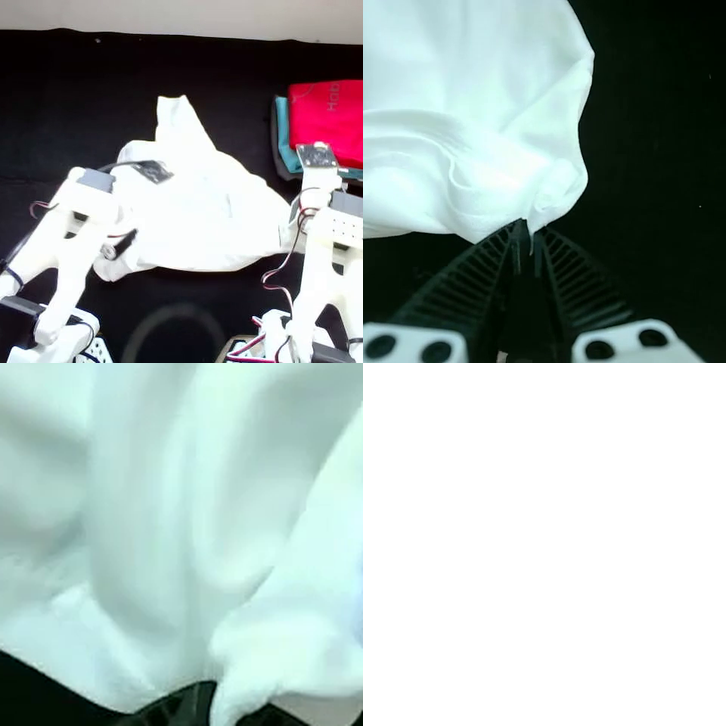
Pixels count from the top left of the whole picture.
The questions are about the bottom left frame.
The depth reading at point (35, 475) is 0.161m.
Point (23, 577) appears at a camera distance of 0.173m.
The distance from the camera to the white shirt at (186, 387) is 0.151m.
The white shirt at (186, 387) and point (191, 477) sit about 0.017m from each other.
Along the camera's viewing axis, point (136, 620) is 0.173m out.
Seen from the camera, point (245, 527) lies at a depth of 0.161m.
